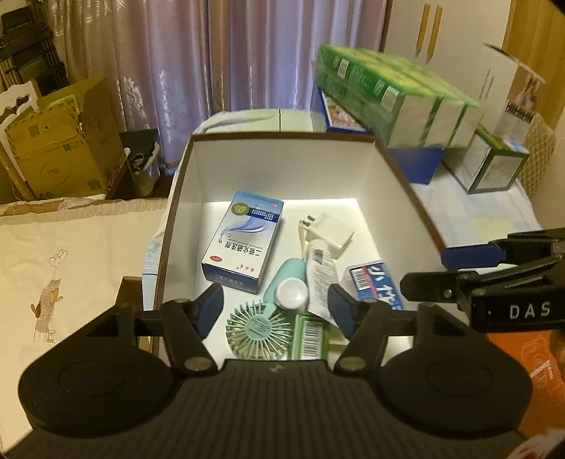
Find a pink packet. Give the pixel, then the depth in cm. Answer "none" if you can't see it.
none
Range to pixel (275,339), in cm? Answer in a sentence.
The z-distance from the camera to pixel (275,339) is 22.9 cm.
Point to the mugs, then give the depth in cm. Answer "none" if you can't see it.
none
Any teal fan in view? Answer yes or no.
Yes
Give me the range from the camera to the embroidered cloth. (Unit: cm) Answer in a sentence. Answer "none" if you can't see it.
The range from the camera to the embroidered cloth is 61.0 cm.
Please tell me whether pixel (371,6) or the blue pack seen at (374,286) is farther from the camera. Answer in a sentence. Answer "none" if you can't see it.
Depth comparison of pixel (371,6) and the blue pack seen at (374,286): the farther is pixel (371,6).
